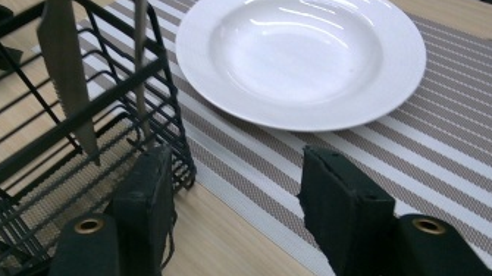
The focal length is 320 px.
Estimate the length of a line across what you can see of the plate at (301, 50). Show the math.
Physical span ≈ 20.4 cm
Edge pixels: (176, 52), (425, 52)
Span in pixels = 425 - 176 = 249 px
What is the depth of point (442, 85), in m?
0.282
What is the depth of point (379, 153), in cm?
24.7
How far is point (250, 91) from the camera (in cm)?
27.7
